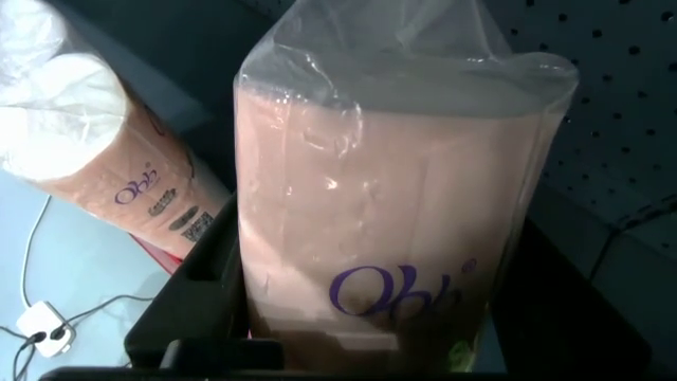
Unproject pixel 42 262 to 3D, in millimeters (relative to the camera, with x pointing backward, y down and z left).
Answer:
(-1252, 256, 1047)

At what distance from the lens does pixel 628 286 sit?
0.312 m

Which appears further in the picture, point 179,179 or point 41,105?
point 179,179

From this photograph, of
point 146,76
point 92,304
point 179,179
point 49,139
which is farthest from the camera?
point 92,304

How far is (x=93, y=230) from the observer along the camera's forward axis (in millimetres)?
1260

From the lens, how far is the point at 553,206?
346 mm

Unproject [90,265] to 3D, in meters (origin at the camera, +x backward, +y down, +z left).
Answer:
(-1.217, 0.257, 0.853)

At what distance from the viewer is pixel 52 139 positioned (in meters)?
0.164

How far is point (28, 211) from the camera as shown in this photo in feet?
4.291

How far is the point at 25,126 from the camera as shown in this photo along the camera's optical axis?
166 mm

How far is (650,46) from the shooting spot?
218mm

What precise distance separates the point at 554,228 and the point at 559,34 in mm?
183

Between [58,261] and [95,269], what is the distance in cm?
15.9

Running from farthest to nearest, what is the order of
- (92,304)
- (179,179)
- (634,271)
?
1. (92,304)
2. (634,271)
3. (179,179)

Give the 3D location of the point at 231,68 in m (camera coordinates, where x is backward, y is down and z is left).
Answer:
(-0.440, -0.156, 0.131)

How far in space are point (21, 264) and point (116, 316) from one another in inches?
17.64

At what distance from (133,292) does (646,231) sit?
1.306 m

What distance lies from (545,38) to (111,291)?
4.476 ft

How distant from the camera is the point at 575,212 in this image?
0.342 metres

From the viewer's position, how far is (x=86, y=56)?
0.638ft

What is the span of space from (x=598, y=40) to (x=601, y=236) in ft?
0.628

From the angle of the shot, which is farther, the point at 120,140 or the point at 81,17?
the point at 81,17

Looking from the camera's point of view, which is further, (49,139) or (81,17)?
(81,17)
